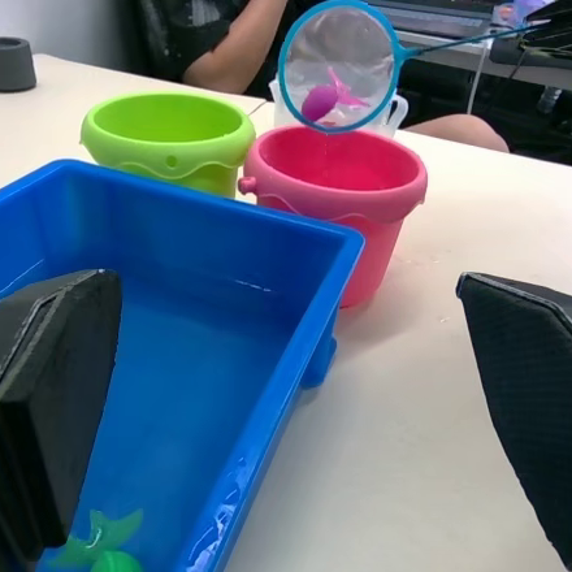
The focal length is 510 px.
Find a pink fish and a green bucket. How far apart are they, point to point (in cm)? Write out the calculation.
Pink fish: at (323, 96), depth ≈ 33.7 cm
Green bucket: at (169, 152), depth ≈ 33.1 cm
Offset in the image plane ≈ 10.8 cm
Depth offset = 33.7 - 33.1 = 0.6 cm
Distance = sqrt(offset in the image plane^2 + depth offset^2) = sqrt(10.8^2 + 0.6^2) = 10.8 cm
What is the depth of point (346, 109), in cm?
34.2
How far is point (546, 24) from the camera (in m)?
0.289
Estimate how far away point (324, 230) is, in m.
0.285
